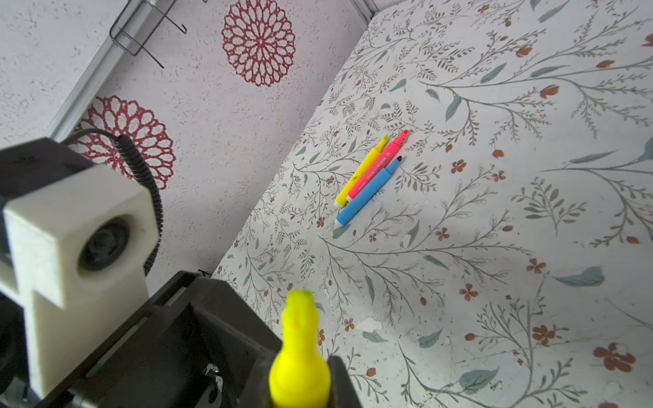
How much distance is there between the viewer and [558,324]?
226 mm

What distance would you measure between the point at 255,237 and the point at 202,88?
0.314m

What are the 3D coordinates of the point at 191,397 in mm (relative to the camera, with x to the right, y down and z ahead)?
(-69, 92, 141)

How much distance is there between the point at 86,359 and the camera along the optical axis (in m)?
0.112

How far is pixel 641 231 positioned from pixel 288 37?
0.657 metres

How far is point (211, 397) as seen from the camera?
5.97 inches

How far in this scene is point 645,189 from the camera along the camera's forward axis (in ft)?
0.764

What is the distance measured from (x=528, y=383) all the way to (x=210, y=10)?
0.702 metres

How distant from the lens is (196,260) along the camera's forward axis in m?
0.680

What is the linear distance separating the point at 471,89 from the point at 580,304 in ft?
0.851

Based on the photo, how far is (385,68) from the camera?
54.9 centimetres

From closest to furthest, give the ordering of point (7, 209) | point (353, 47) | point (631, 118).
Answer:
point (7, 209)
point (631, 118)
point (353, 47)

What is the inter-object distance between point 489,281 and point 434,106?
0.240 meters

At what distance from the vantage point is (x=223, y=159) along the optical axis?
0.654 m

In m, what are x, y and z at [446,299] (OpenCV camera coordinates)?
(0.110, 0.084, 0.284)

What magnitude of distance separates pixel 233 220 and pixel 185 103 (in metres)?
0.271

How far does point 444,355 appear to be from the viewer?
0.262 meters

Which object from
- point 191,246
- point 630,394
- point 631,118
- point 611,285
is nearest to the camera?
point 630,394

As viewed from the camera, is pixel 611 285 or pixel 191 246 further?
pixel 191 246

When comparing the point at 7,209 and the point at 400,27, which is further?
the point at 400,27

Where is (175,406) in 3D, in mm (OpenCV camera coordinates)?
(-73, 92, 133)

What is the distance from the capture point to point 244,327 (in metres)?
0.130

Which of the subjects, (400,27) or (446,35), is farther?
(400,27)
